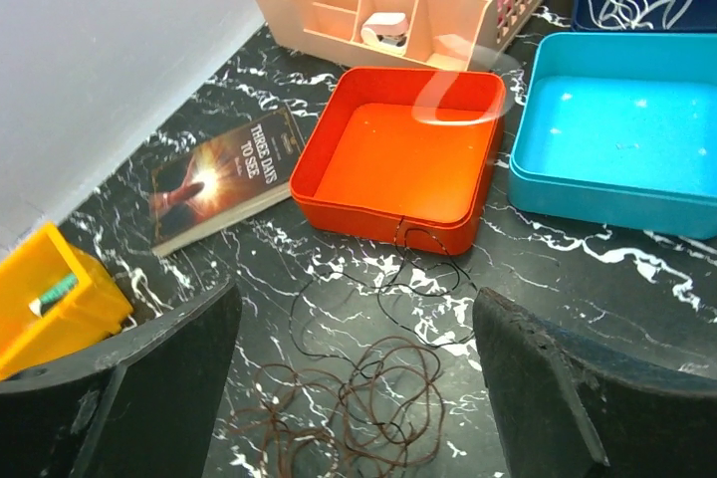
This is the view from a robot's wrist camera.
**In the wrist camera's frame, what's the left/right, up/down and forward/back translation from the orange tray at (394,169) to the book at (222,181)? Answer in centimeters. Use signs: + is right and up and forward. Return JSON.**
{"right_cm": -20.6, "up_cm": -0.6, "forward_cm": 4.6}

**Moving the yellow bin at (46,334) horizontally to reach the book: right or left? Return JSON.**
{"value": "right"}

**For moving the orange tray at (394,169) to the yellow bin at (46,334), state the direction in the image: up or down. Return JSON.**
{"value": "down"}

